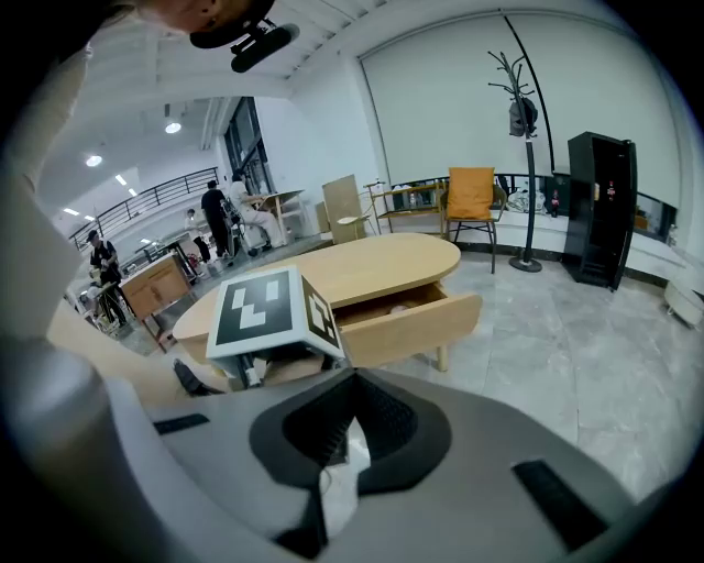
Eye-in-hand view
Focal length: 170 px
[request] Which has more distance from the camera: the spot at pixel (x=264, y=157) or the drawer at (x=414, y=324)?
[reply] the spot at pixel (x=264, y=157)
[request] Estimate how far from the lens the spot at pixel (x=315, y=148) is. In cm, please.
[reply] 194.1 cm
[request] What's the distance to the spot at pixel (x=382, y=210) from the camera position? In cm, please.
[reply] 182.6 cm
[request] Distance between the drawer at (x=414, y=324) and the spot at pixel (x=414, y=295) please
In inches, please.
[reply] 6.7 in
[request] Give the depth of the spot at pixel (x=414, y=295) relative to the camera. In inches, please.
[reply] 17.2 in
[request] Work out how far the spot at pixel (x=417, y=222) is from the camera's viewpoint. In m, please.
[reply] 1.708 m
